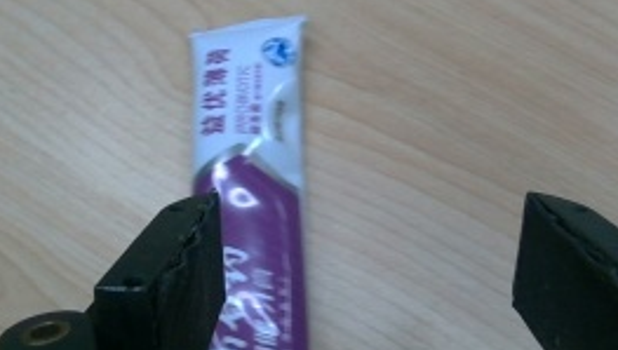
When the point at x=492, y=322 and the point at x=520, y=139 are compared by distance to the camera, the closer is the point at x=492, y=322.
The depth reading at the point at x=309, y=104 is 197 mm.
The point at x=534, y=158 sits 186 mm from the camera.
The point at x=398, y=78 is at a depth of 201 mm.
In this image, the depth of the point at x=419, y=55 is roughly 205 mm.
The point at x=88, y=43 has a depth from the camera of 210 mm.
